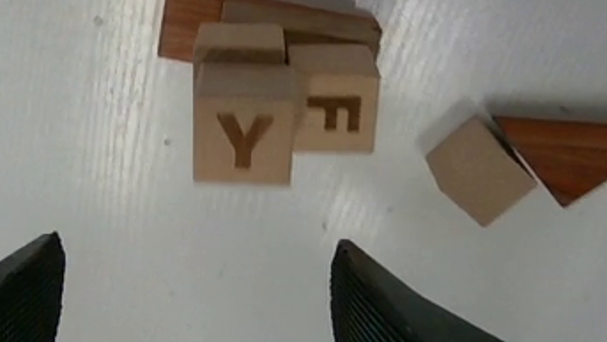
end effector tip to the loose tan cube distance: 18.5 cm
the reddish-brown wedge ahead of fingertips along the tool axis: 10.8 cm
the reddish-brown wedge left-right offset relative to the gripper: 15.0 cm to the right
